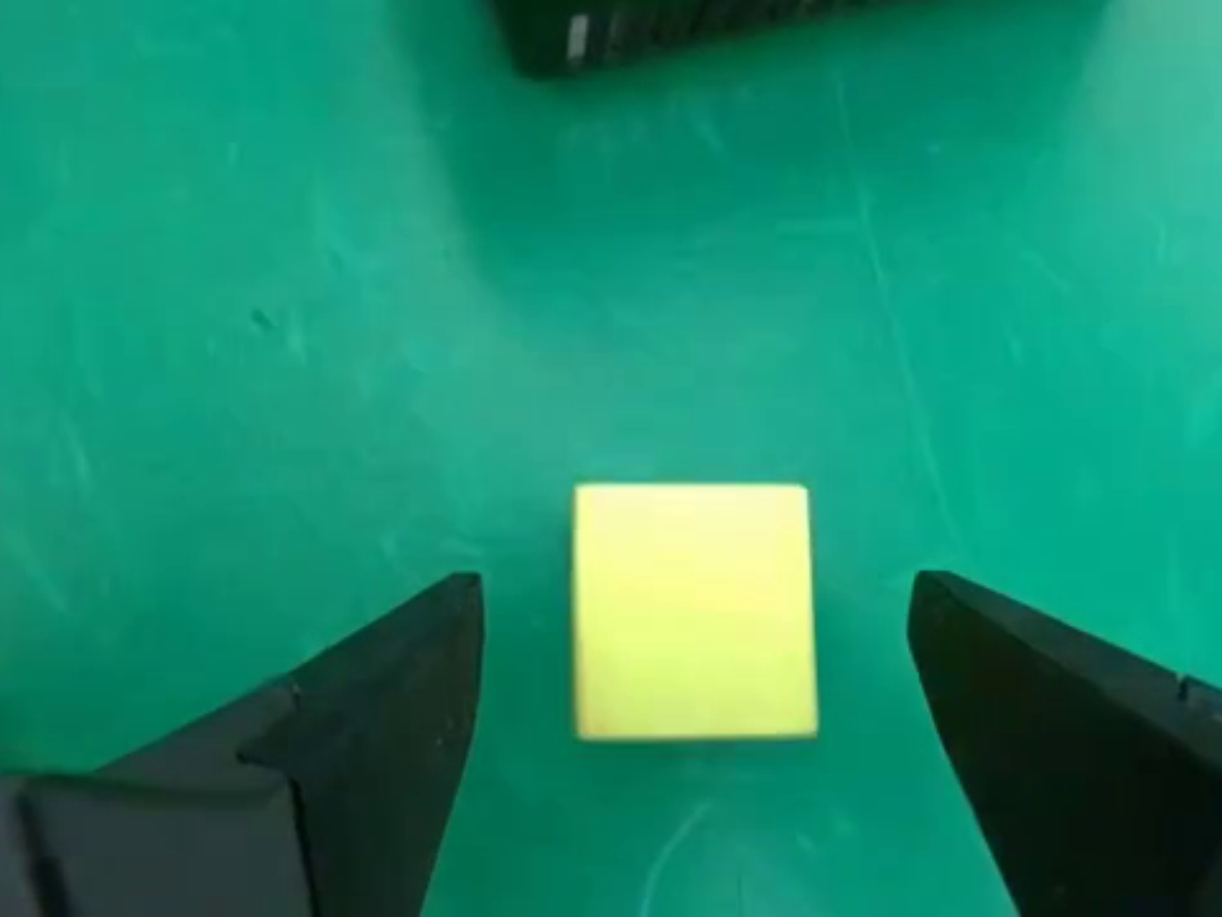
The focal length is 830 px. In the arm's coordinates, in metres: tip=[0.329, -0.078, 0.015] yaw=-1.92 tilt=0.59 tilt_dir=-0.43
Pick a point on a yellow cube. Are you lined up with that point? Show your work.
Yellow cube: at (693, 610)
Spot straight below the gripper: (699, 606)
Offset right in the image ≈ 0.000 m
Offset up in the image ≈ 0.000 m
Image right, in the arm's axes = (cos(yaw), sin(yaw)) = (cos(-1.92), sin(-1.92)) = (-0.342, -0.940)
Image up, in the arm's axes = (-sin(yaw), cos(yaw)) = (0.940, -0.342)
Move = offset right * image right + offset up * image up = 0.000 * (-0.342, -0.940) + 0.000 * (0.940, -0.342) = (0.000, 0.000) m
New position = tip + move = (0.329, -0.078) + (0.000, 0.000) = (0.329, -0.078) m
Distance to move = sqrt(0.000^2 + 0.000^2) = 0.000 m
Lined up (within 0.02 m)? 0.000 < 0.02, so yes
